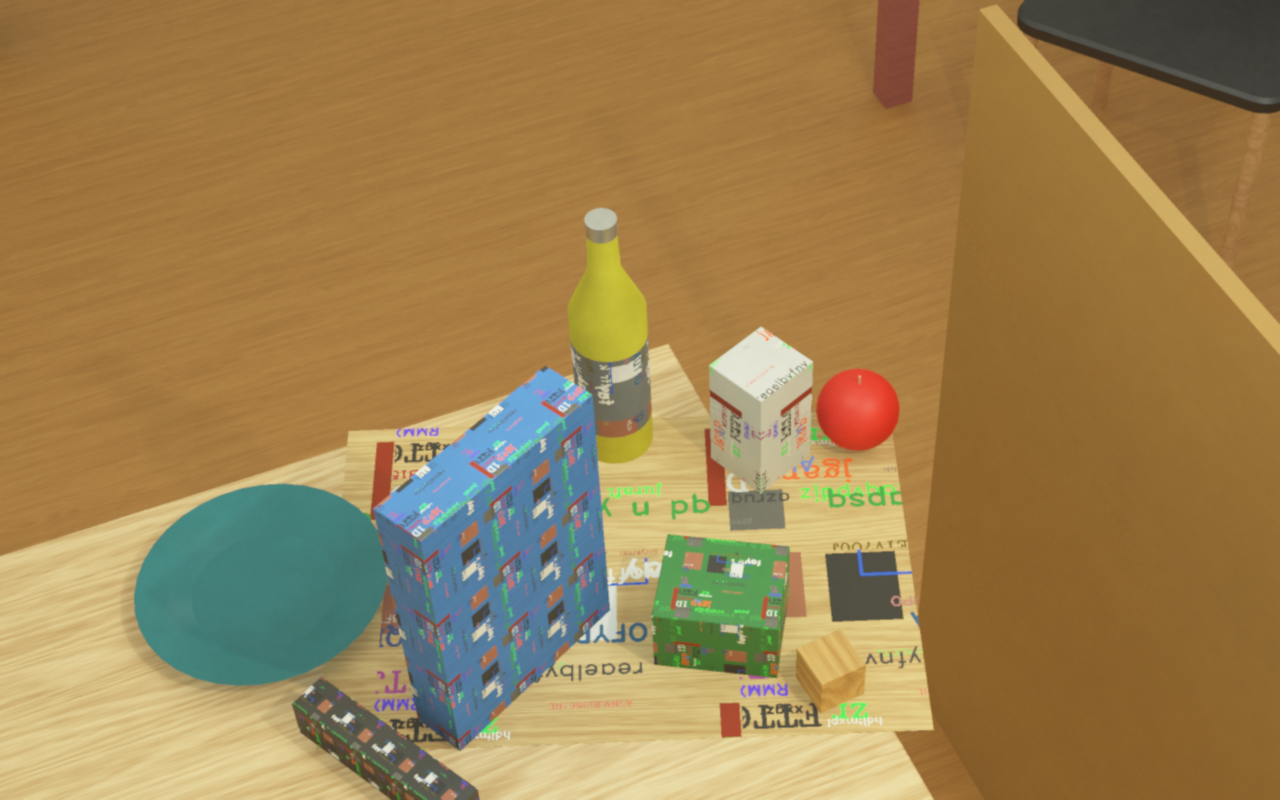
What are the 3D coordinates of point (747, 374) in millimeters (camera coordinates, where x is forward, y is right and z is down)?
(1967, 103, -25)

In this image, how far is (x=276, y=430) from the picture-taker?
128.62 inches

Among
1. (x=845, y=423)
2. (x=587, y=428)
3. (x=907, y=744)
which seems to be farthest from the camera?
(x=907, y=744)

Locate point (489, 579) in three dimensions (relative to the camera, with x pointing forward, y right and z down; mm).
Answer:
(1743, -128, 153)

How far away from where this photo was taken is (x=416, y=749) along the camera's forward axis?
1800mm

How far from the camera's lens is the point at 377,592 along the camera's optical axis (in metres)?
1.956

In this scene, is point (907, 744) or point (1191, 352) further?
point (907, 744)

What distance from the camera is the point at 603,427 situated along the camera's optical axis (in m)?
2.040

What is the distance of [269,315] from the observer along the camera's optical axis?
11.304 ft

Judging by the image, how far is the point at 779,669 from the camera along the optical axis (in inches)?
74.79

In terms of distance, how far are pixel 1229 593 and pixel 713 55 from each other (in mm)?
2166

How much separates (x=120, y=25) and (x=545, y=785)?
2.613 m

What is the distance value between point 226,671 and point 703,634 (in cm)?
44.7

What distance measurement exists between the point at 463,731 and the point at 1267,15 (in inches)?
76.51

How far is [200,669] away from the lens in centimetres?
190.5

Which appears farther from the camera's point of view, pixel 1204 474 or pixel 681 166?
pixel 681 166

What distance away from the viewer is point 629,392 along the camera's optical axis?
2007 millimetres
